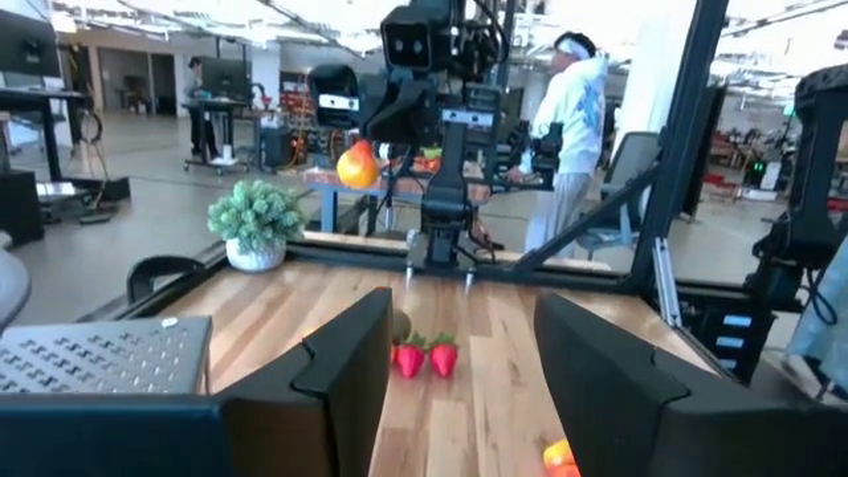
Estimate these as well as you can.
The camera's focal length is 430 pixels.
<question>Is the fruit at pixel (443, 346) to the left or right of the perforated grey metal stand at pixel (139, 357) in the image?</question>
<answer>right</answer>
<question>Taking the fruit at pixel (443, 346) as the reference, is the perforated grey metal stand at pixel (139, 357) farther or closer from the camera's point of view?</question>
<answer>closer</answer>
